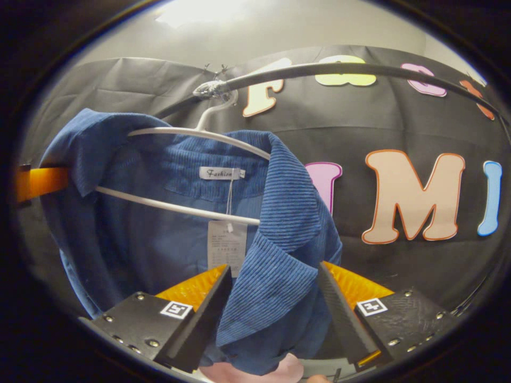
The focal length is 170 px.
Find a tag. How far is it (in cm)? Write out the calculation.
Pixel: (209, 173)
Edge pixels: (199, 172), (244, 174)
Apparent span = √((244 - 199)² + (174 - 172)²) = 45 px
Physical span ≈ 5.5 cm
Depth = focal length · physical span / apparent span = 170 · 5.5 / 45 = 20.8 cm
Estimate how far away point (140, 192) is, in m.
0.15
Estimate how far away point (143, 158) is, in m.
0.15
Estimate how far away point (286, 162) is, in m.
0.18
